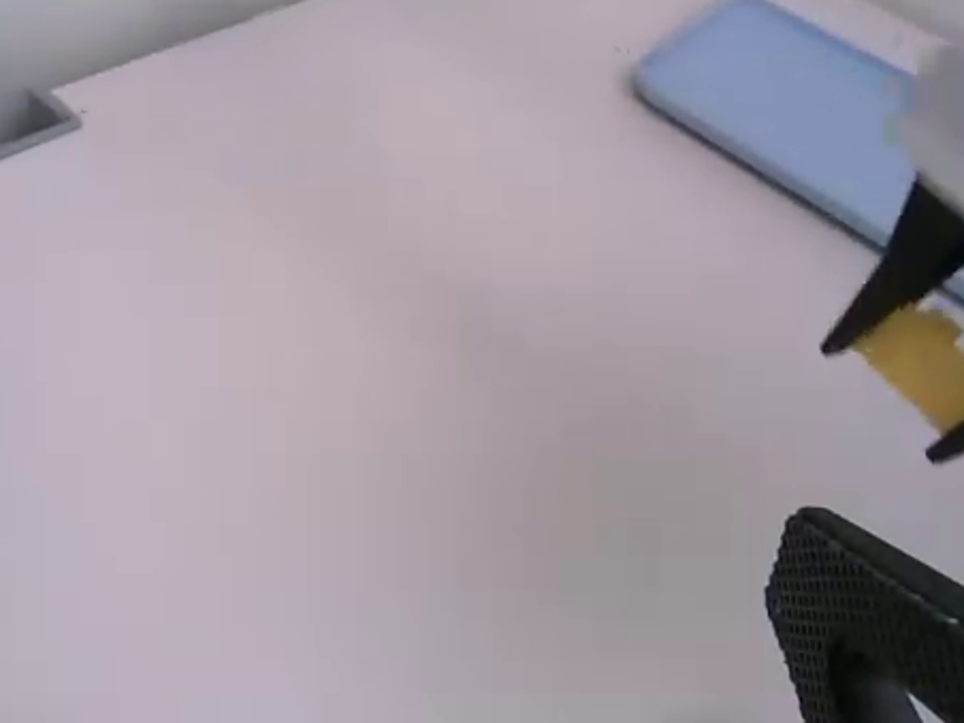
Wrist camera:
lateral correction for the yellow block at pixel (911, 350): 14 cm to the right.
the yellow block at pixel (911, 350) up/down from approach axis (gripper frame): 5 cm down.
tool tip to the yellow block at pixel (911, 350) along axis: 12 cm.
